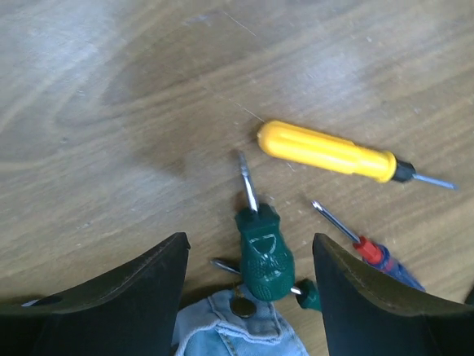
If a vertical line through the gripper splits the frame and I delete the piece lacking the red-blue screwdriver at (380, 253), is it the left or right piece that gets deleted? left
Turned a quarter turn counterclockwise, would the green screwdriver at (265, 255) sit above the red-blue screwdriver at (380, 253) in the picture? no
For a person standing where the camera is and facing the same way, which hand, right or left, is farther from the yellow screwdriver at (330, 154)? left
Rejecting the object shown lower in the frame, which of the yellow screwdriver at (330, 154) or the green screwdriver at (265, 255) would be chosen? the yellow screwdriver
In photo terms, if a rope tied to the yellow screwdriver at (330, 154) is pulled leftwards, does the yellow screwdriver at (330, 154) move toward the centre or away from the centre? toward the centre
